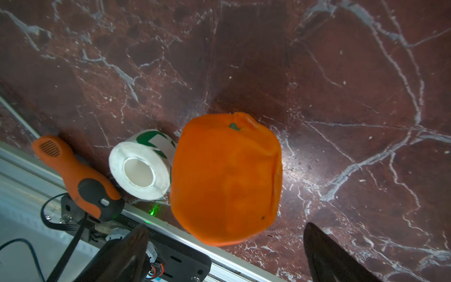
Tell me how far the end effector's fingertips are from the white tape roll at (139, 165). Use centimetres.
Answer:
8.5 cm.
